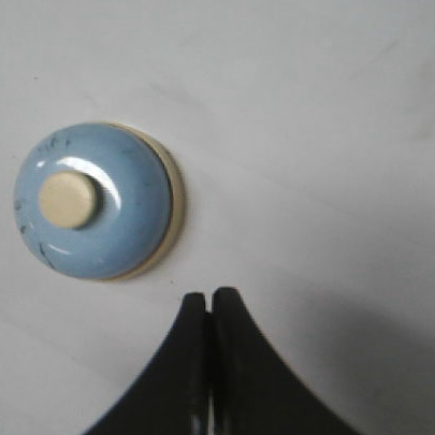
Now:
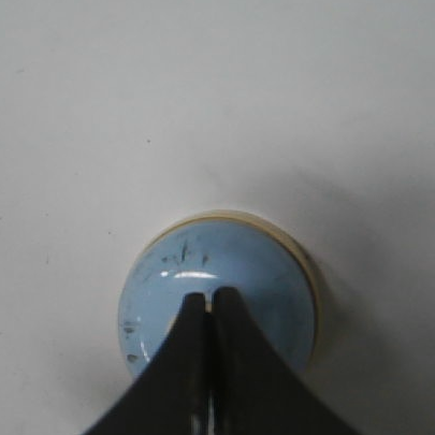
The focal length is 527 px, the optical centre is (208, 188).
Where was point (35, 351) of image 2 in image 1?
out of view
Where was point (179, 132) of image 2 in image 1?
[59, 68]
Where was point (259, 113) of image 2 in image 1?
[118, 44]
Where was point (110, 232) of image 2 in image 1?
[14, 156]
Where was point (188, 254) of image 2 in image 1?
[58, 143]
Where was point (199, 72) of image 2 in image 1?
[68, 19]
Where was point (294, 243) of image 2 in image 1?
[157, 141]
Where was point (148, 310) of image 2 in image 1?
[30, 188]
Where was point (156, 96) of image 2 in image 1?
[37, 43]
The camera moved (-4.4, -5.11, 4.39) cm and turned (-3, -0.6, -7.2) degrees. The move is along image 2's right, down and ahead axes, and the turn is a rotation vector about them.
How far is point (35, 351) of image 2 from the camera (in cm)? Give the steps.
In image 1: out of view, so can't triangulate
Depth by eye ≈ 18.8 cm
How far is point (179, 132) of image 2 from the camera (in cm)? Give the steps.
In image 1: (59, 68)
Lens distortion: small
Corrected for the turn = (59, 68) rotated by (3, 0.6, 7.2) degrees = (81, 21)
Disparity in y = 21 - 132 = -111 px
Pixels from centre = 21 - 188 = -167 px
Depth = (focal length · move down - pixels from centre · move ahead) / disparity = (527 · (-5.11) - (-167) · 4.39) / (-111) = (-2692.97 - (-733.13)) / (-111) = -1959.84 / (-111) = 17.7 cm
